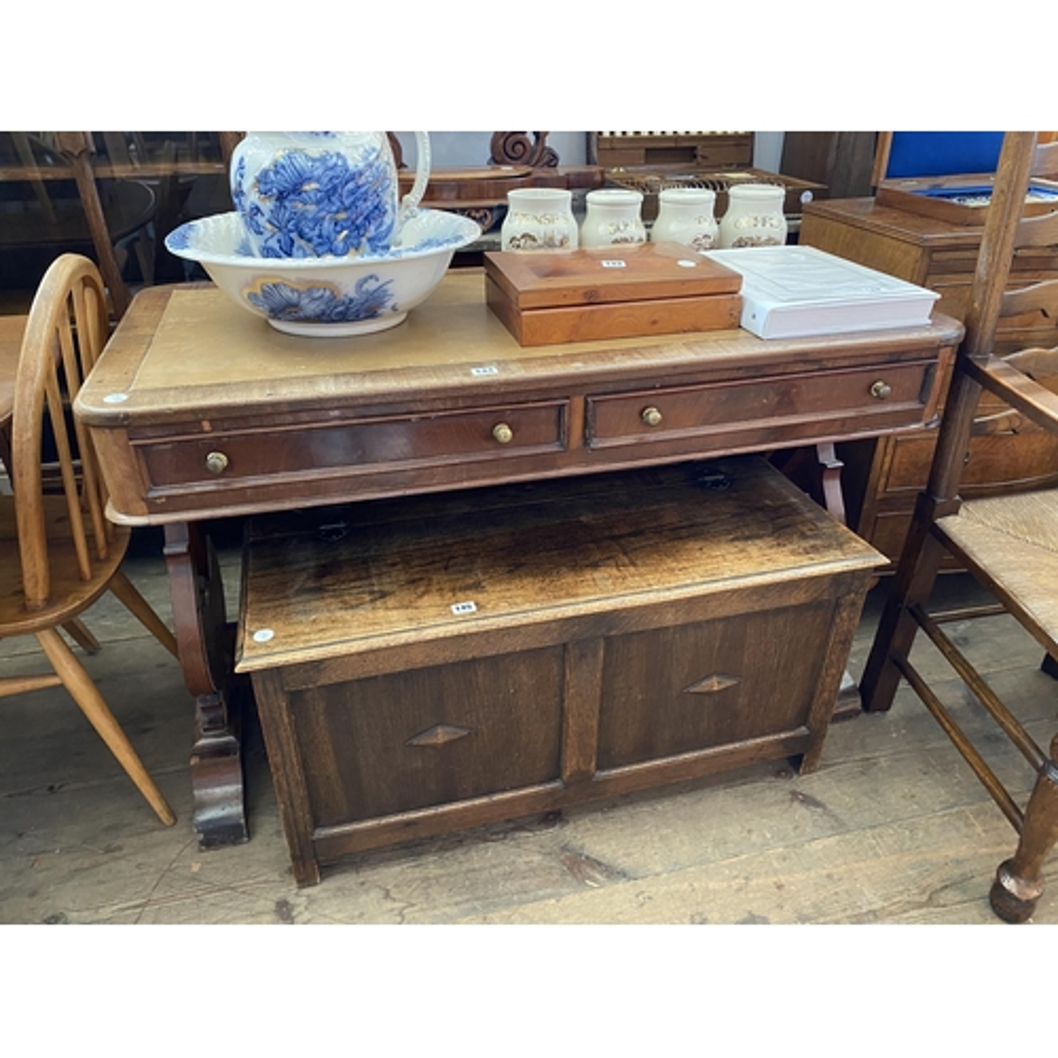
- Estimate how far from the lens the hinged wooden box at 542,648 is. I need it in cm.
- 157.0 centimetres
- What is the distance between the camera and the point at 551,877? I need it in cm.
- 171.8 centimetres
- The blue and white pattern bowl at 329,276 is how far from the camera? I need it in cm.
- 145.8 centimetres
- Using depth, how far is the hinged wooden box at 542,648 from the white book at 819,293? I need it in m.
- 0.606 metres
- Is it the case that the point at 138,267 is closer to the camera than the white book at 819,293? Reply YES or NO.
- NO
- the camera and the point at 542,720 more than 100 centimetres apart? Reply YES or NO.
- YES
